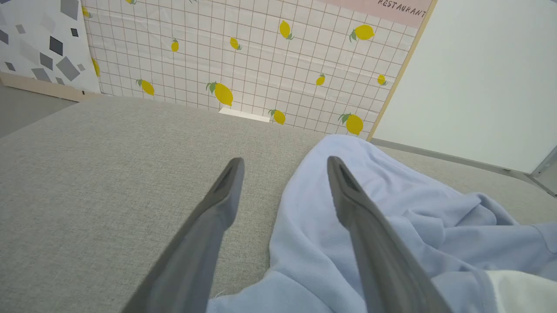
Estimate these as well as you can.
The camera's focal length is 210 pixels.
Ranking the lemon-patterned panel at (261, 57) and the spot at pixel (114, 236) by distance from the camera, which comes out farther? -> the lemon-patterned panel at (261, 57)
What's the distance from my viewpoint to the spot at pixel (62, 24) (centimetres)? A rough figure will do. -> 80 cm
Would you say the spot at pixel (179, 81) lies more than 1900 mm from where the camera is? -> no
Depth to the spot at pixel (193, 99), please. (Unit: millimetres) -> 941 mm
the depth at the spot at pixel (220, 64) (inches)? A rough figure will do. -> 34 in
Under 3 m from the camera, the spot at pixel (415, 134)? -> yes
